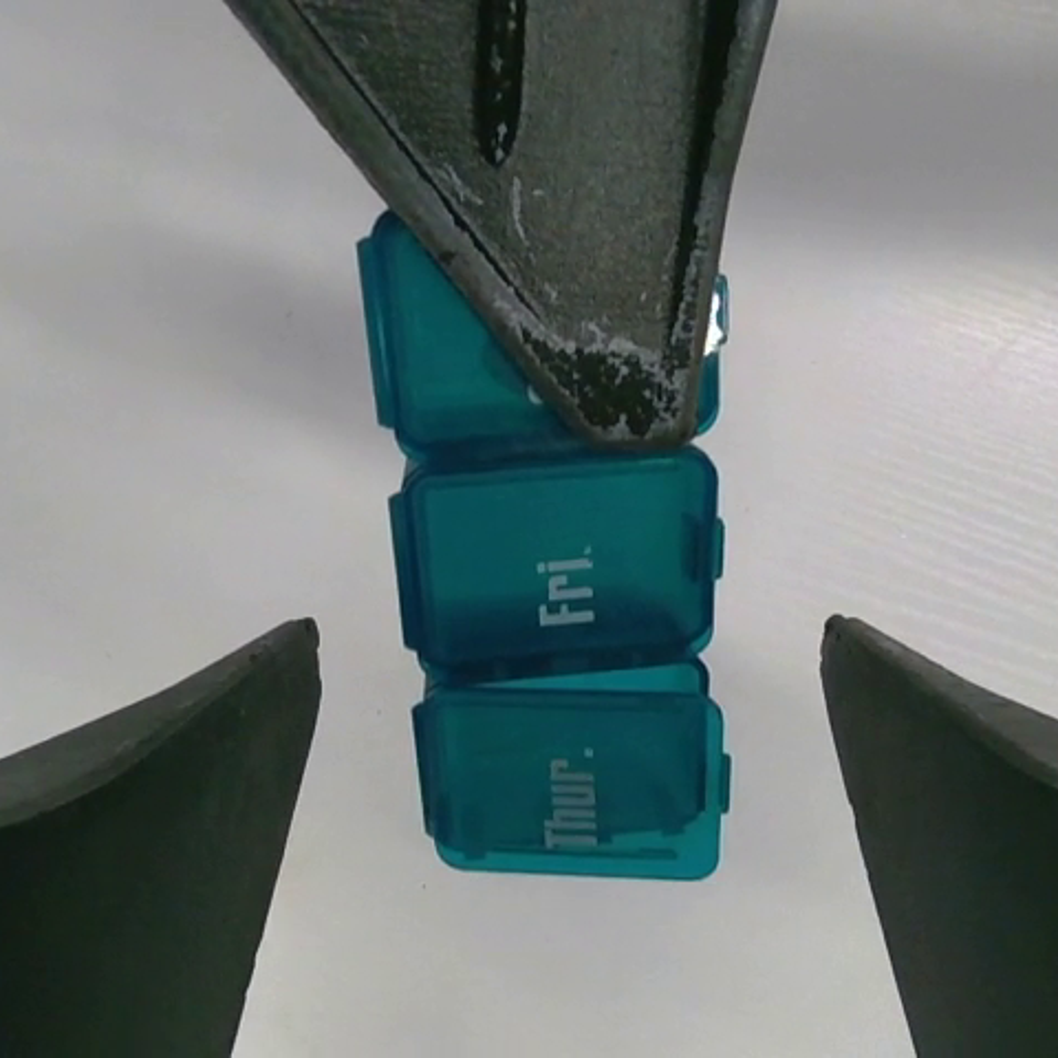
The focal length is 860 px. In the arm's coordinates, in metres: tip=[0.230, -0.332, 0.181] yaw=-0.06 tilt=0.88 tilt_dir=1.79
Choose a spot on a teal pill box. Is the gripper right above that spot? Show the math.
Teal pill box: pixel (558, 583)
Going straight down, the gripper lands at: (572, 637)
Offset right in the image ≈ 0.012 m
Offset up in the image ≈ 0.014 m
Image right, in the arm's axes = (cos(yaw), sin(yaw)) = (cos(-0.06), sin(-0.06)) = (0.998, -0.060)
Image up, in the arm's axes = (-sin(yaw), cos(yaw)) = (0.060, 0.998)
Move = offset right · image right + offset up · image up = 0.012 · (0.998, -0.060) + 0.014 · (0.060, 0.998) = (0.013, 0.013) m
New position = tip + move = (0.230, -0.332) + (0.013, 0.013) = (0.243, -0.319) m
Distance to move = √(0.013² + 0.013²) = 0.018 m
Lined up (within 0.02 m)? 0.018 < 0.02, so yes
